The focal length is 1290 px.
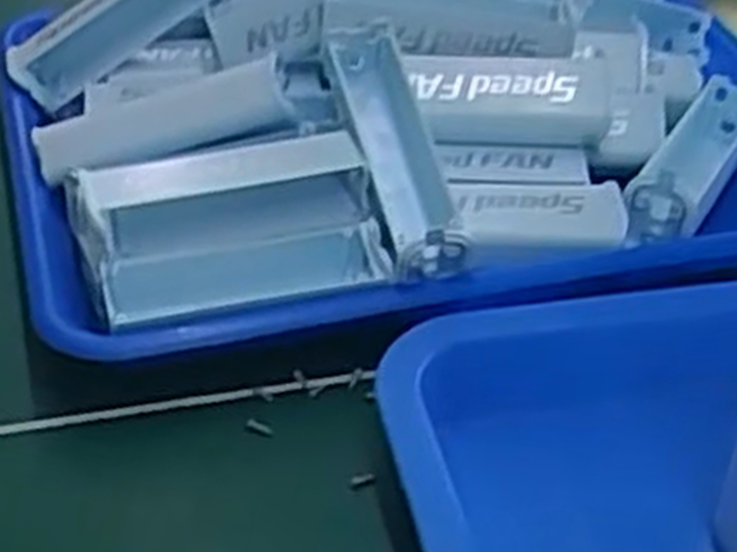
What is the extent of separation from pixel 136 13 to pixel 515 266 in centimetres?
20.7

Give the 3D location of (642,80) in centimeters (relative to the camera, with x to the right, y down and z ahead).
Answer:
(11.2, -8.0, 53.5)

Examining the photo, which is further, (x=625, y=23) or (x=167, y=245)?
(x=625, y=23)

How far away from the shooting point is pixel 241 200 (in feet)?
1.480

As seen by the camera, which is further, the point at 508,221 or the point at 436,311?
the point at 508,221

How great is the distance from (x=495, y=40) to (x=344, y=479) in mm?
188

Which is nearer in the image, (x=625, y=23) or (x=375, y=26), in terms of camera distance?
(x=375, y=26)

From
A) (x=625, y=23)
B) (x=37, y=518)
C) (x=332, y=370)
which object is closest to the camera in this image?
(x=37, y=518)

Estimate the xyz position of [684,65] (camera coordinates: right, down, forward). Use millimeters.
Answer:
(145, -97, 600)

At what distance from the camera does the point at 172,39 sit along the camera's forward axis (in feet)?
1.856

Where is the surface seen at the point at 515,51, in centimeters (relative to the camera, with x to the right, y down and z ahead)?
(5.7, -8.8, 50.6)

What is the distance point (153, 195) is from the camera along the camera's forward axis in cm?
44.0

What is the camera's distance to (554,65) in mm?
505

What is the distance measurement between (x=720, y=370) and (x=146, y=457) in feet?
0.633

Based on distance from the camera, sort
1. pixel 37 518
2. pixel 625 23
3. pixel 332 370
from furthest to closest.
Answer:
pixel 625 23 > pixel 332 370 > pixel 37 518

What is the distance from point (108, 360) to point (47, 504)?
2.00 inches

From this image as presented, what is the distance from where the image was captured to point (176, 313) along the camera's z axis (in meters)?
0.435

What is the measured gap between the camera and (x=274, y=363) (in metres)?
0.442

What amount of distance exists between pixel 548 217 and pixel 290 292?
0.109 meters

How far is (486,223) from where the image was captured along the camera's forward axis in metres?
0.487

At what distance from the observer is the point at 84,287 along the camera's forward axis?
1.534 ft

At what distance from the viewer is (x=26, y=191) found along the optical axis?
0.490 meters

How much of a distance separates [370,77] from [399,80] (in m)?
0.011
